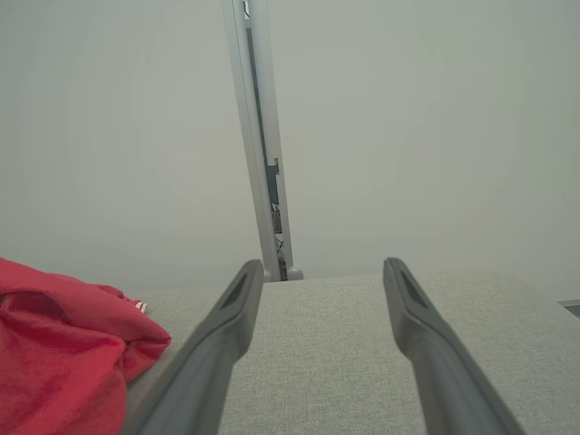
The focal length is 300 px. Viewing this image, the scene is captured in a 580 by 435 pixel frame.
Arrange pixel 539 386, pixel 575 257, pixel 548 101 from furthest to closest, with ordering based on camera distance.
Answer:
pixel 575 257 > pixel 548 101 > pixel 539 386

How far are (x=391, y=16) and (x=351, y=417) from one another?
0.639 meters

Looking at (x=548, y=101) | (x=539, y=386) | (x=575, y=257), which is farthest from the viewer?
(x=575, y=257)

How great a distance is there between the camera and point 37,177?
0.660 meters

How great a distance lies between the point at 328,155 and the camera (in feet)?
2.063

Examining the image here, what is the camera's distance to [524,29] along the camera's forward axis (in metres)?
0.537

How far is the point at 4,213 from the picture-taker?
2.239 ft

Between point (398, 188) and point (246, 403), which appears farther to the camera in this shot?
point (398, 188)

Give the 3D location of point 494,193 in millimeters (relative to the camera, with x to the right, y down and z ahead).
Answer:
(454, -55, 625)

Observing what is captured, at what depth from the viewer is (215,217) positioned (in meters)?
0.670

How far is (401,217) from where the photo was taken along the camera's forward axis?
65.4 centimetres

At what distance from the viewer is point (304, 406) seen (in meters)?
0.215

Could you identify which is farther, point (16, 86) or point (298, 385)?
point (16, 86)

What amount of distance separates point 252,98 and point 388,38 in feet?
0.917

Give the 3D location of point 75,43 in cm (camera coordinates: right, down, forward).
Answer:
(-38.8, -31.5, 59.1)

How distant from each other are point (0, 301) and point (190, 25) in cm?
55.3

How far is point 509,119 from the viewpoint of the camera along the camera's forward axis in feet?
1.911

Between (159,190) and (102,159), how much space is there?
12.2 cm

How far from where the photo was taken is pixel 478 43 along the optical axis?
551 millimetres

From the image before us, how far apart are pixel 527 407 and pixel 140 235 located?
711mm

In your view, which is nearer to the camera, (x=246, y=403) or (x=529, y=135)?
(x=246, y=403)

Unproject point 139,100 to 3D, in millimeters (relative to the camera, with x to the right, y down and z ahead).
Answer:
(-287, -223, 616)

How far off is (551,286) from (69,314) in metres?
0.944
